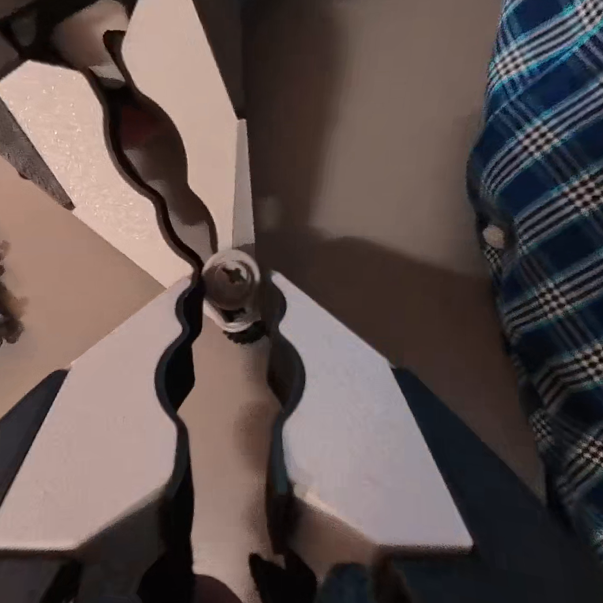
The z-distance from the camera to the spot at pixel <532, 282> is 5.8 inches.
Looking at the spot at pixel <511, 410> and the spot at pixel <426, 65>, the camera sits closer to the spot at pixel <511, 410>.
In camera coordinates, the spot at pixel <75, 551> has a depth of 2.2 inches.
The vector from the spot at pixel <511, 410> to the spot at pixel <75, 551> has a length of 6.7 inches.
The camera is separated from the spot at pixel <249, 347> by 7.8 inches.
